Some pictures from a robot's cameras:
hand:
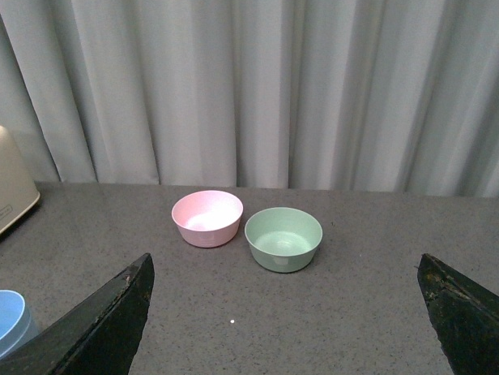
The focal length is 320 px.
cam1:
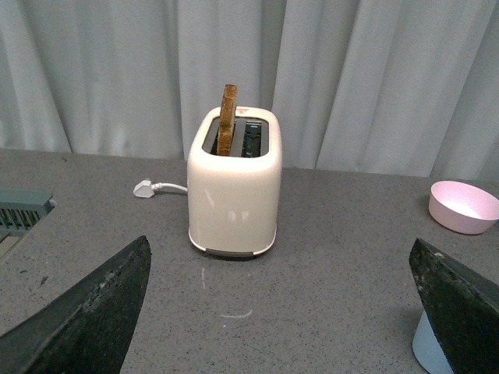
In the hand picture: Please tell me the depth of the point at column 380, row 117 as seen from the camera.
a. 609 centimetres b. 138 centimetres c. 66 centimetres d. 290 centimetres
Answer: c
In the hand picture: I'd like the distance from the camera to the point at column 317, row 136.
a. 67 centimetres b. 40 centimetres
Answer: a
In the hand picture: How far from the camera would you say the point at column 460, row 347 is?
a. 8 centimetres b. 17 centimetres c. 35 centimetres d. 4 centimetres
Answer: a
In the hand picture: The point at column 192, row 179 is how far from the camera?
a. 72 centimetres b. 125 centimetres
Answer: a
